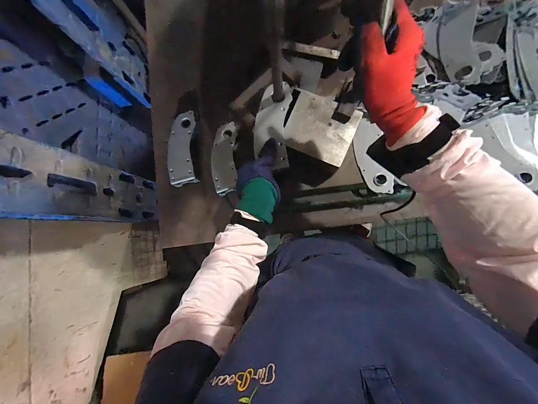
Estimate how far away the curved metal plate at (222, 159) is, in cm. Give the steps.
Endpoints: (223, 124), (223, 196)
Physical size: about 17.8 cm
Size in the image = 196 - 124 = 72 px
Focal length: about 240 px
Distance from the camera = focal length * physical size / size in the image = 240 * 17.8 / 72 = 59.3 cm
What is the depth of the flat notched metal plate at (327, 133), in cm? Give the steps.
Endpoints: (286, 112), (352, 139)
Physical size: about 13.6 cm
Size in the image = sqrt((352 - 286)^2 + (139 - 112)^2) = 71 px
Distance from the camera = focal length * physical size / size in the image = 240 * 13.6 / 71 = 46.0 cm
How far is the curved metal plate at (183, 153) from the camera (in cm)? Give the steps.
Endpoints: (180, 113), (183, 185)
Physical size: about 17.8 cm
Size in the image = sqrt((183 - 180)^2 + (185 - 113)^2) = 72 px
Distance from the camera = focal length * physical size / size in the image = 240 * 17.8 / 72 = 59.3 cm
